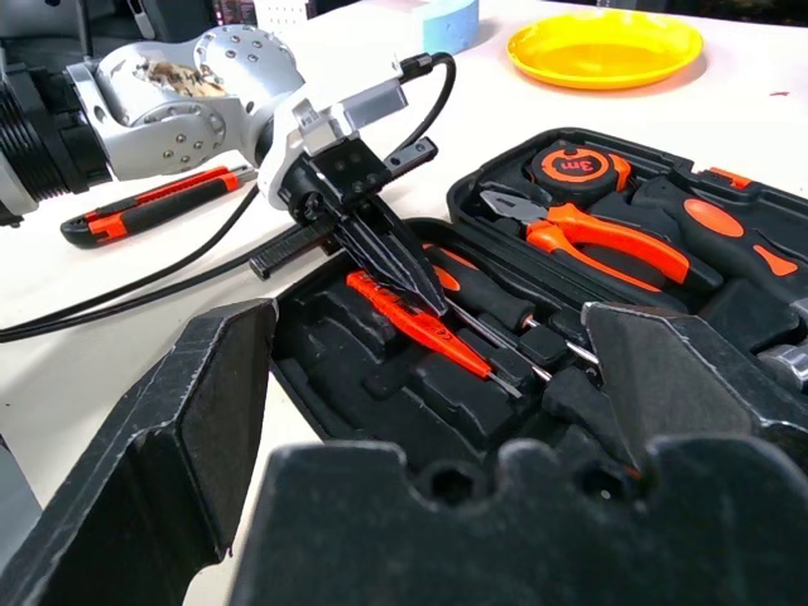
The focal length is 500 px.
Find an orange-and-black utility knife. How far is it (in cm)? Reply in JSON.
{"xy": [149, 210], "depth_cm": 38.2}
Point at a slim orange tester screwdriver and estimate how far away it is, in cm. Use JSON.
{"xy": [423, 326], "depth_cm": 25.3}
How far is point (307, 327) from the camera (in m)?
0.27
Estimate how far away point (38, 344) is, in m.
0.30
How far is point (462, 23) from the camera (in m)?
0.56
